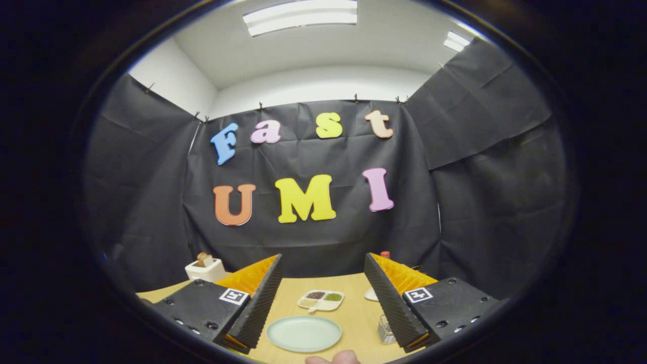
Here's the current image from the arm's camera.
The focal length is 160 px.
(1) From this vantage point, how far off is point (262, 81), in cm? Leave out the unit.
Solution: 154.6
(2) Give me the range from the camera to point (234, 266). Use cm. Leave out the unit.
Solution: 80.2
(3) Camera-to-point (349, 84) range, in cm? Leave out the unit.
Solution: 146.1
(4) What's the distance between point (246, 232) and point (278, 167), in cm? Leave out the unit.
Solution: 52.3
(5) Can you tell how far point (310, 189) is from the camera, in cm? Leave out the unit.
Solution: 100.8
(6) From where the camera sits, does point (246, 232) lie nearer than point (278, 167)? Yes or no?
Solution: yes
